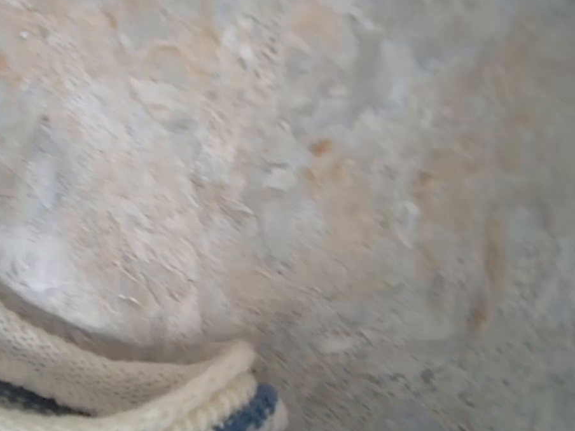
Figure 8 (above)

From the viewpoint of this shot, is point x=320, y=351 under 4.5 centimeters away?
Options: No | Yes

No

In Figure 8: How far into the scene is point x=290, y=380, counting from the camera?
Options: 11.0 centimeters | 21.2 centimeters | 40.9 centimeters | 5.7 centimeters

11.0 centimeters

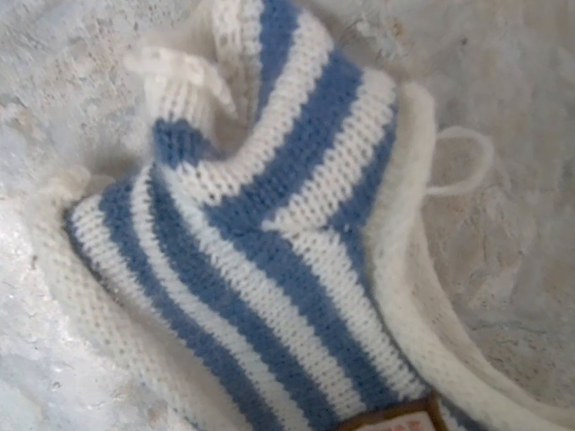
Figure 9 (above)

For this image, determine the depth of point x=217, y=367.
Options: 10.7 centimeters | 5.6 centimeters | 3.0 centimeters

10.7 centimeters

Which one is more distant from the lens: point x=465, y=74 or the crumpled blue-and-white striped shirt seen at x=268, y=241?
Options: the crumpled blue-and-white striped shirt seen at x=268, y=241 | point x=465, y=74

point x=465, y=74

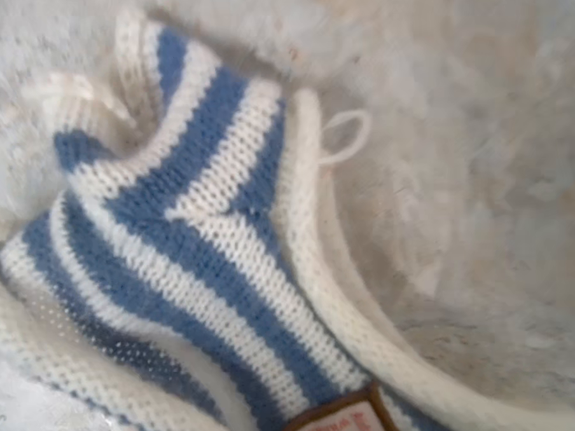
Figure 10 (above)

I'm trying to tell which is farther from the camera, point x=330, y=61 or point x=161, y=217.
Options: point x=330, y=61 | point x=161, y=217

point x=330, y=61

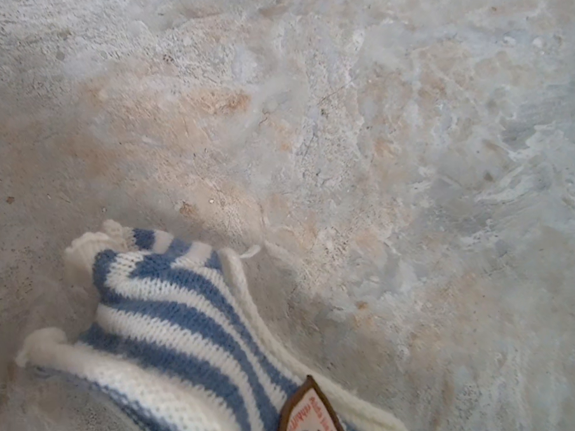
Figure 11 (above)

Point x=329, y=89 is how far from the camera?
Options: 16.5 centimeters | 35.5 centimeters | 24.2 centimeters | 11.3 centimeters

24.2 centimeters

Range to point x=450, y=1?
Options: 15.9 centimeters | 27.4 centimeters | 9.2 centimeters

27.4 centimeters

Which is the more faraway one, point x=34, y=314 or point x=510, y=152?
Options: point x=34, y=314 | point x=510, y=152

point x=510, y=152

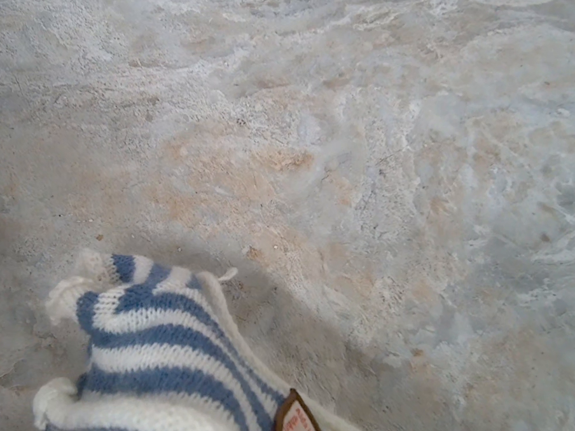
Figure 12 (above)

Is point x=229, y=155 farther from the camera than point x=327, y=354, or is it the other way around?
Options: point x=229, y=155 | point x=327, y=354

point x=229, y=155

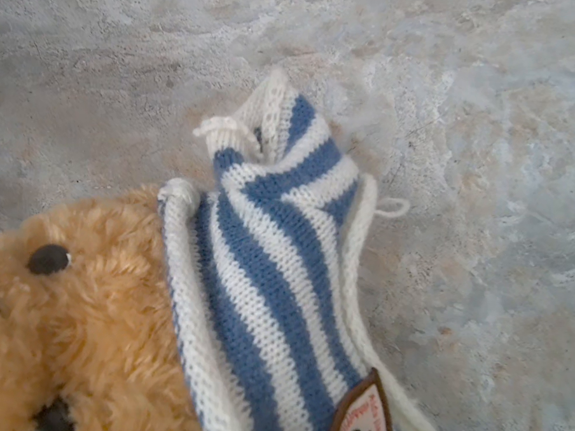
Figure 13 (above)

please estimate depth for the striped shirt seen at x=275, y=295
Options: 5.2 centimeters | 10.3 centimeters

10.3 centimeters

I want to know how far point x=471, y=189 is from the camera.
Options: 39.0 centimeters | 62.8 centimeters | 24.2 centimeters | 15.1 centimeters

24.2 centimeters

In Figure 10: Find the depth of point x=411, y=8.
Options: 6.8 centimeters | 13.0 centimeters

13.0 centimeters

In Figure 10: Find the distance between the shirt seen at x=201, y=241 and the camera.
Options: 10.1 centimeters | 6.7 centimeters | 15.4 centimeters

10.1 centimeters

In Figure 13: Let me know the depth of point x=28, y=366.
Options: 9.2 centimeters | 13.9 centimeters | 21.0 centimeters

9.2 centimeters

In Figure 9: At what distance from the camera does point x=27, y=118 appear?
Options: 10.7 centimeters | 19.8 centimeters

10.7 centimeters

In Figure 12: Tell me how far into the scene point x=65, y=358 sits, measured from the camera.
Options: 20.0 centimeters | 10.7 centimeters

20.0 centimeters

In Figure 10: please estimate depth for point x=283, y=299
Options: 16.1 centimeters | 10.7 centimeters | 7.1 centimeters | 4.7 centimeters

10.7 centimeters

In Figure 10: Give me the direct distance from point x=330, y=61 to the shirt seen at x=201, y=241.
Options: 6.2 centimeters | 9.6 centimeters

6.2 centimeters

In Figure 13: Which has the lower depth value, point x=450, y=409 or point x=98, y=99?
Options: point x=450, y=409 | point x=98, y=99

point x=450, y=409

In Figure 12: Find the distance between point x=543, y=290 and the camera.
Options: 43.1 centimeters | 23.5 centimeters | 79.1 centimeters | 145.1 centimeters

23.5 centimeters

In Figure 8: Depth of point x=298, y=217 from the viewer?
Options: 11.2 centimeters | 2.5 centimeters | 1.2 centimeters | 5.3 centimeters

11.2 centimeters

